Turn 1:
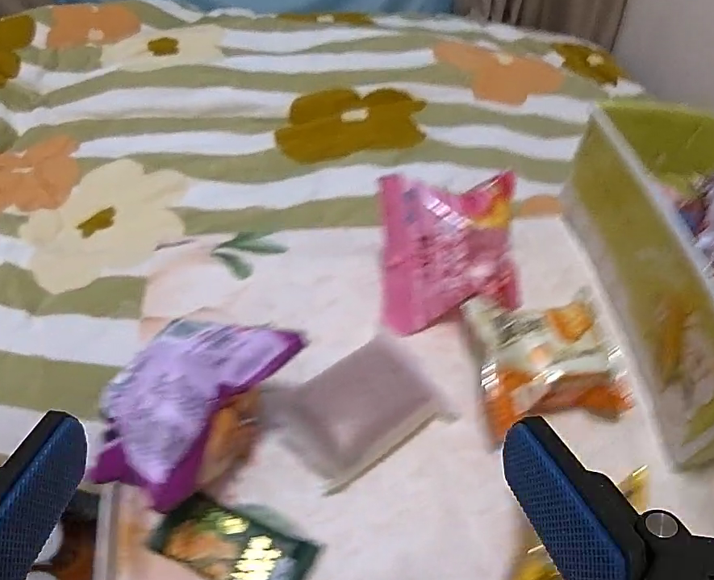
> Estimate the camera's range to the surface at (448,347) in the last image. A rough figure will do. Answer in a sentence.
Its depth is about 0.40 meters.
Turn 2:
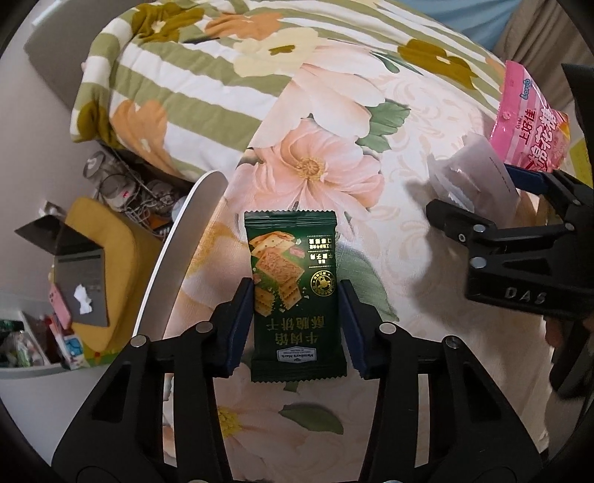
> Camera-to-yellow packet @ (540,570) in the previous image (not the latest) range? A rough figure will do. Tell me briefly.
Approximately 0.27 meters.
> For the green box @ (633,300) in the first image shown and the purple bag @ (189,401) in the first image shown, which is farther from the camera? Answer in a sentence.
The green box is more distant.
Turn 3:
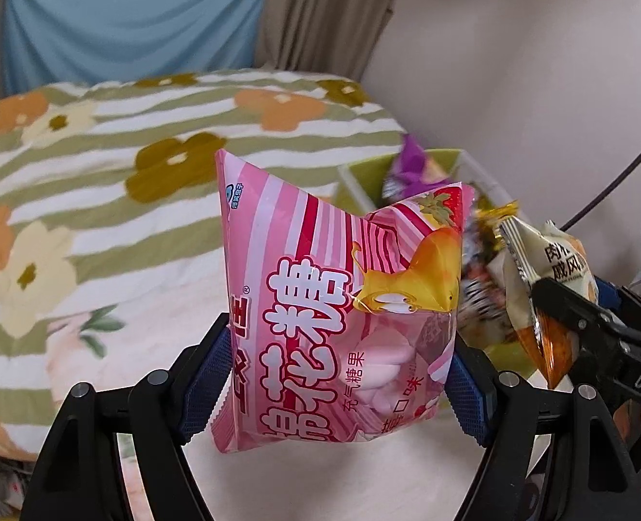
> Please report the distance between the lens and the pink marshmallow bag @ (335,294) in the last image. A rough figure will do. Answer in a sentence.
The depth is 0.08 meters.
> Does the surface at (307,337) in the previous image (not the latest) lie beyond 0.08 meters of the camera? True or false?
true
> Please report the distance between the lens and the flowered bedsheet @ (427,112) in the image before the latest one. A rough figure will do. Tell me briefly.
Approximately 0.17 meters.
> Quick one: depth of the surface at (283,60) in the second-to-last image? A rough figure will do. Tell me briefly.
Approximately 0.46 meters.
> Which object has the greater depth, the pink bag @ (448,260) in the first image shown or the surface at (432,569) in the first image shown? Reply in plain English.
The pink bag @ (448,260) in the first image shown, by depth.
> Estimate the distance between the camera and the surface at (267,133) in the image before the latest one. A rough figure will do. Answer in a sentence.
I'd say 0.15 meters.
